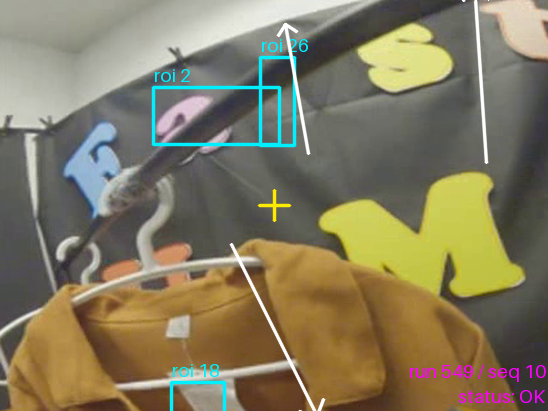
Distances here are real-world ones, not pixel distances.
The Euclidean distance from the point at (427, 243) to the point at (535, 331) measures 32.0 centimetres.
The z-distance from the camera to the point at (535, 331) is 72.2 centimetres.
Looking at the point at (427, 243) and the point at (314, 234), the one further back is the point at (314, 234).
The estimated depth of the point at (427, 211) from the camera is 89.2 centimetres.
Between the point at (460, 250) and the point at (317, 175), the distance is 39.8 centimetres.
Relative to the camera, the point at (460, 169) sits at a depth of 87.5 centimetres.
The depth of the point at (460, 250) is 83.7 centimetres.
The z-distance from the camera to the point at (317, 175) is 104.3 centimetres.
